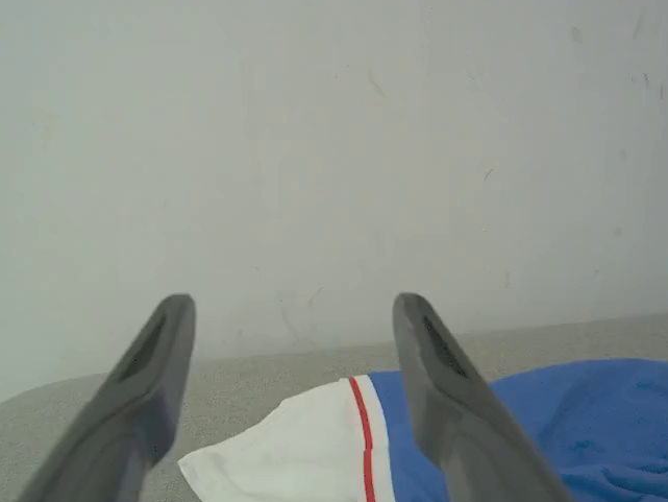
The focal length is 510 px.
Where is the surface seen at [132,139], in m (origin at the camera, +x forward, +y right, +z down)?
(0.520, -0.207, -0.114)

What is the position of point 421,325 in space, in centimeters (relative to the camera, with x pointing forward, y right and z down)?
(9.8, 1.7, 1.4)

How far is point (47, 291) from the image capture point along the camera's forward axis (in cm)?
57.4

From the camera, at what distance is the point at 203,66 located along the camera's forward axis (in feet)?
1.642

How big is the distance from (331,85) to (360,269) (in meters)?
0.204

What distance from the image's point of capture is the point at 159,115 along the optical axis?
0.514 m

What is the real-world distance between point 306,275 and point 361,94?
206 millimetres

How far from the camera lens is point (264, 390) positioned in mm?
411

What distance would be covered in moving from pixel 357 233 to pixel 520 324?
0.235m

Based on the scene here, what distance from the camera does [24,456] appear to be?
1.201 feet

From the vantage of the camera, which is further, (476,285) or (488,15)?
(476,285)

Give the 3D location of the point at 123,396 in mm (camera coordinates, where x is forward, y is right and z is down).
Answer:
(77, -33, 23)

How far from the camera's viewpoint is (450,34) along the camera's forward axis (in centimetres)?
50.6

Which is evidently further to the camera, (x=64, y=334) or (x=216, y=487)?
(x=64, y=334)

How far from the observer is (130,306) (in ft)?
1.931

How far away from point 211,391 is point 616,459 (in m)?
0.293

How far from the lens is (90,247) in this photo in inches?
22.01

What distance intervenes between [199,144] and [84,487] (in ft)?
1.627

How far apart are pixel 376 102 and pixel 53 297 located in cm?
42.6

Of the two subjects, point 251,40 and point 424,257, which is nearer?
point 251,40

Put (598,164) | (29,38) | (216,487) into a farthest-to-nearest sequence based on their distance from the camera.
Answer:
(598,164), (29,38), (216,487)

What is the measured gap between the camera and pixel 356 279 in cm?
59.4

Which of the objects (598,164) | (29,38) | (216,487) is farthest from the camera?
(598,164)
